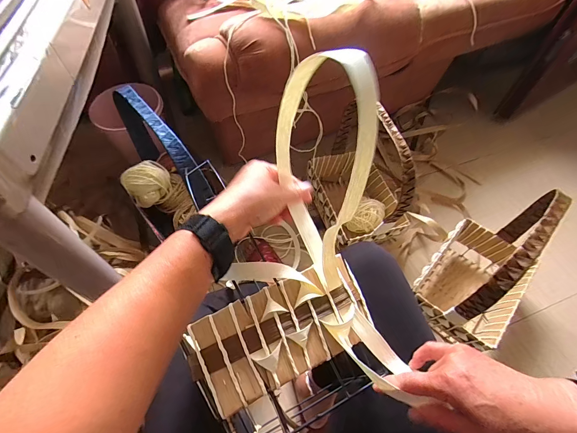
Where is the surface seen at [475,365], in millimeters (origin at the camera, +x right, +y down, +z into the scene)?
(173, 138, 282)

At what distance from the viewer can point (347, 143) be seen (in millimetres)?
1100

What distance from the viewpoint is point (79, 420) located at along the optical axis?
0.170m

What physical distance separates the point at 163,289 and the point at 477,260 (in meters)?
1.149

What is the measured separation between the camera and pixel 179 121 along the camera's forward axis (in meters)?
1.409

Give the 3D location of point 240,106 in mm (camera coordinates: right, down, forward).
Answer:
(-145, -332, 915)

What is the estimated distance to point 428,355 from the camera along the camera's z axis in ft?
1.132

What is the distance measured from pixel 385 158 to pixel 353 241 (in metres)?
0.516

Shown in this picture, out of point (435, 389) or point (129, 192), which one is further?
point (129, 192)

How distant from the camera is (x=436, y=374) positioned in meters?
0.283

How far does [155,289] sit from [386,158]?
1.191 m

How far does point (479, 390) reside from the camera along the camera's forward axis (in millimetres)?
262

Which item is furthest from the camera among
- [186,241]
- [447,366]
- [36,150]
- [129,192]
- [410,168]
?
[129,192]

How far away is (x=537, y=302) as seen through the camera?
3.451ft

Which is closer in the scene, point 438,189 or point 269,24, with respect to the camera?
point 269,24

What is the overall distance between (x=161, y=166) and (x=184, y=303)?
0.899 metres

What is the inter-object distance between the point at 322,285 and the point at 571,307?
1156 millimetres

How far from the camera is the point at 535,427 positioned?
0.804 feet

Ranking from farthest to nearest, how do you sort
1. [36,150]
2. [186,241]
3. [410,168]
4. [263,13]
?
[263,13] → [410,168] → [36,150] → [186,241]

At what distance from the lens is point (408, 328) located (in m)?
0.515

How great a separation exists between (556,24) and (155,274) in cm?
177.5

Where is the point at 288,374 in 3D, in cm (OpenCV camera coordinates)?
(0.0, 17.4, 32.9)

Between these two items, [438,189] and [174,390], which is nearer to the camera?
[174,390]
